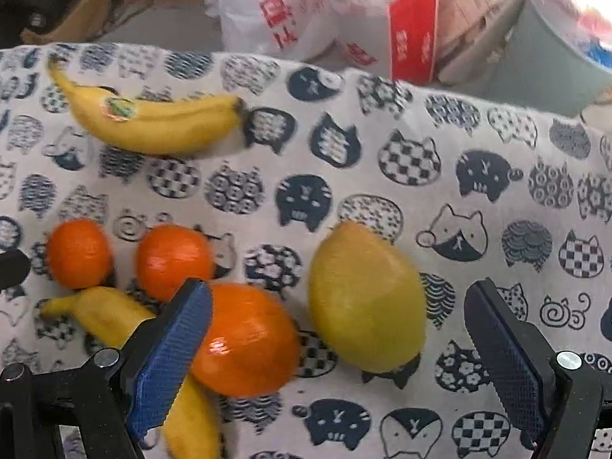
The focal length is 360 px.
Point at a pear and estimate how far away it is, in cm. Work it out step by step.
Location: (365, 298)
Edge pixels: (327, 345), (407, 258)
Span in pixels = √((407 - 327)² + (345 - 258)²) = 118 px
Physical span ≈ 6.0 cm
Depth = focal length × physical span / span in pixels = 360 × 6.0 / 118 = 18.3 cm
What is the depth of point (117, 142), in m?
0.217
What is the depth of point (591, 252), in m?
0.220
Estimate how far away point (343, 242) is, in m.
0.180
